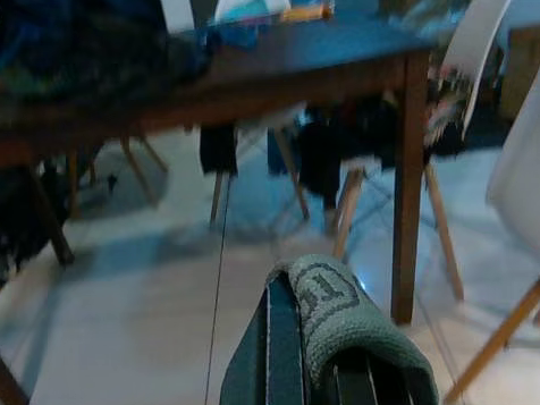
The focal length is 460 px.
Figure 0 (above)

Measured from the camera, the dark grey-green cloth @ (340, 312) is 0.076 m away.
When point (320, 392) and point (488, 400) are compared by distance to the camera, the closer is point (320, 392).
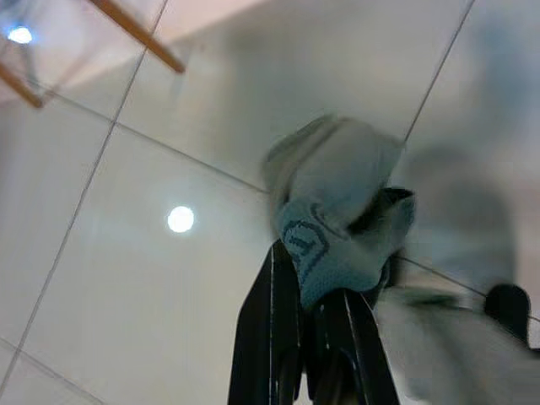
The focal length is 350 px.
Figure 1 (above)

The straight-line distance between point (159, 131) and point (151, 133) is 0.019 m.
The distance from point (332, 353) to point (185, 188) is 0.695 m.
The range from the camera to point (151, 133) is 0.751 m.
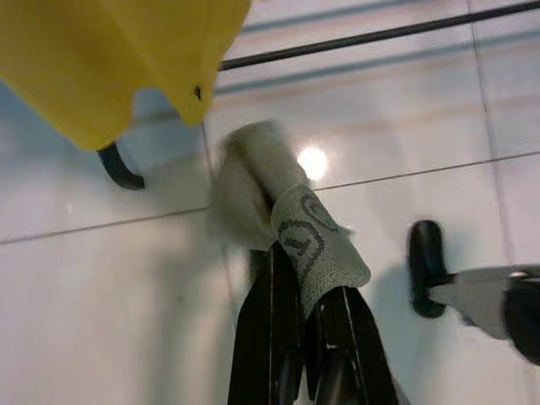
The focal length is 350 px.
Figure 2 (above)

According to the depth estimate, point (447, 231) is 0.670 m from the camera.
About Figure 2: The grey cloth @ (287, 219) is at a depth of 0.090 m.
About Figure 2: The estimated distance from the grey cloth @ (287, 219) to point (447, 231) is 0.673 m.
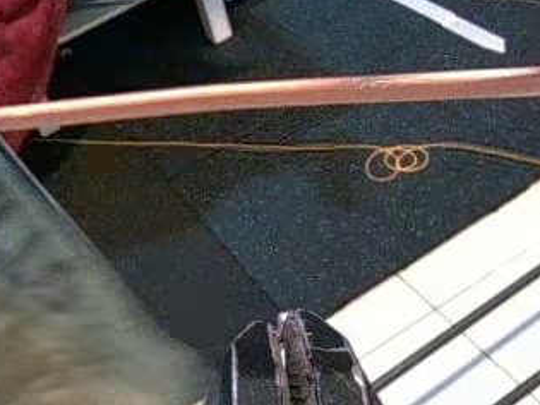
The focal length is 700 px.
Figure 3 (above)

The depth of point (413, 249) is 1.058 m.
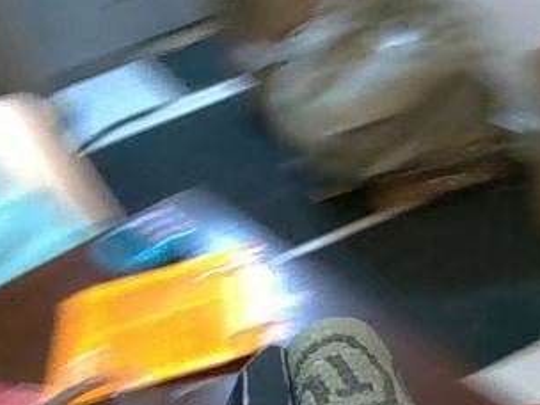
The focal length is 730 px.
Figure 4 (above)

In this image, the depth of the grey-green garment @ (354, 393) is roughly 0.085 m.
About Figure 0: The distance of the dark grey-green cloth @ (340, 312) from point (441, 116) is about 1.005 m.
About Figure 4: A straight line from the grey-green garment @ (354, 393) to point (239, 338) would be 0.382 m long.
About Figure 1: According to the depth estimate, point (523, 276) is 0.614 m from the camera.
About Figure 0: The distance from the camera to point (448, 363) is 1.049 m.
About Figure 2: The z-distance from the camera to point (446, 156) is 0.674 m.
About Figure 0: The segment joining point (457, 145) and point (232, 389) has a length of 0.954 m.
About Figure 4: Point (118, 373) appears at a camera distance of 0.465 m.
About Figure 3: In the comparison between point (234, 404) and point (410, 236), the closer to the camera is point (234, 404).
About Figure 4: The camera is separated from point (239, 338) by 0.460 m.
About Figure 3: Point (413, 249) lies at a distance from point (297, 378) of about 0.994 m.
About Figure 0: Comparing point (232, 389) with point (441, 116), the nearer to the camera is point (232, 389).
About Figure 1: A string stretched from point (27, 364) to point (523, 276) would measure 1.084 m.
